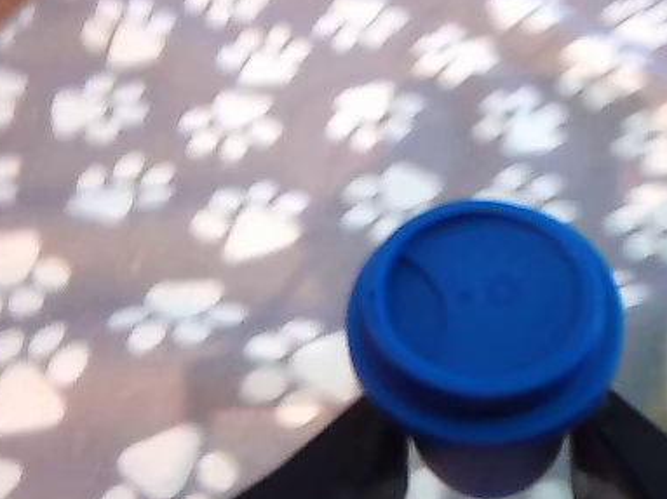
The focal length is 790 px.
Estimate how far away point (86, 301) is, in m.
0.233
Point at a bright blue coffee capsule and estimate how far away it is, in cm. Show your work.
Position in the image: (486, 322)
Endpoints: (390, 234), (577, 421)
Size in pixels = √((577 - 390)² + (421 - 234)²) = 264 px
Physical size ≈ 3.3 cm
Distance = focal length · physical size / size in pixels = 790 · 3.3 / 264 = 9.9 cm
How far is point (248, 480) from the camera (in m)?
0.205
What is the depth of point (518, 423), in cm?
9.1
